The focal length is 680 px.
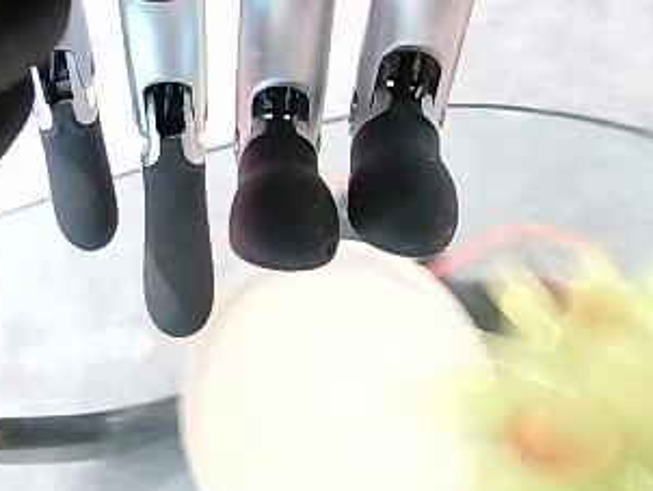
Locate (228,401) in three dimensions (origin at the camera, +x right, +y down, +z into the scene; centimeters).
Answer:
(-6.0, 9.5, 41.2)

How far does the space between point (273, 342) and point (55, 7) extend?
0.366m

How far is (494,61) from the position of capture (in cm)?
85.0

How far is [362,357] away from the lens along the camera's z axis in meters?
0.401

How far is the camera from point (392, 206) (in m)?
0.124

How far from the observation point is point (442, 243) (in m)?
0.132

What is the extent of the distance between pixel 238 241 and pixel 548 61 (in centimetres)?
77.7

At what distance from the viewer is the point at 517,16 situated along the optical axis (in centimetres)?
85.2

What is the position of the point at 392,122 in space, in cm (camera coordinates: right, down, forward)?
(1.2, -2.3, 13.4)

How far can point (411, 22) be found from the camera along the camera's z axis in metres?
0.131

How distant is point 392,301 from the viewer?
15.80 inches

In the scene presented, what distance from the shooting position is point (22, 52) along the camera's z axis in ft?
0.201

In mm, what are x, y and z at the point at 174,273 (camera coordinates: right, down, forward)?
(-33, 6, 147)

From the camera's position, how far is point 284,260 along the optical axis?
0.118 m
